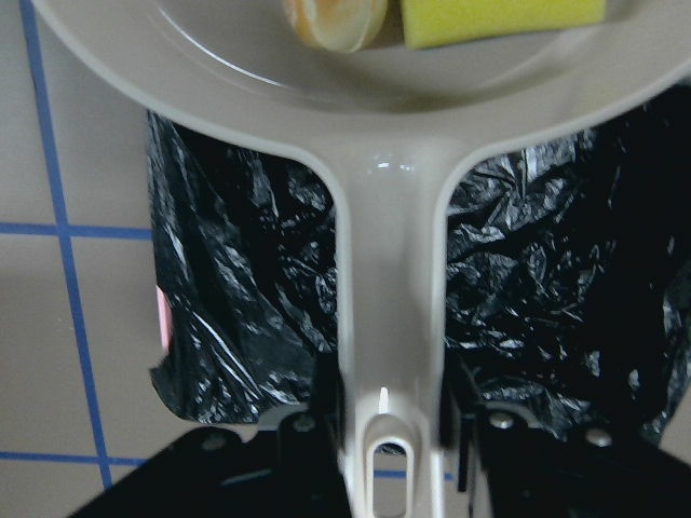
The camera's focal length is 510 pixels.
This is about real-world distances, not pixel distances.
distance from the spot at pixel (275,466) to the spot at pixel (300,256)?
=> roughly 242 millimeters
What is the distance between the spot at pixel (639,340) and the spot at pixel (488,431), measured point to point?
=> Around 287 millimeters, point to point.
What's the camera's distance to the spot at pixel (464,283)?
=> 334 millimeters.
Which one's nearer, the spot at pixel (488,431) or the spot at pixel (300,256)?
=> That would be the spot at pixel (488,431).
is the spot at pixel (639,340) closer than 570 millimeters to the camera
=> Yes.
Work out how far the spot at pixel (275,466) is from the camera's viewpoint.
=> It's 87 millimeters away.
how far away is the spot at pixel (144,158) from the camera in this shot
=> Maybe 374 millimeters.
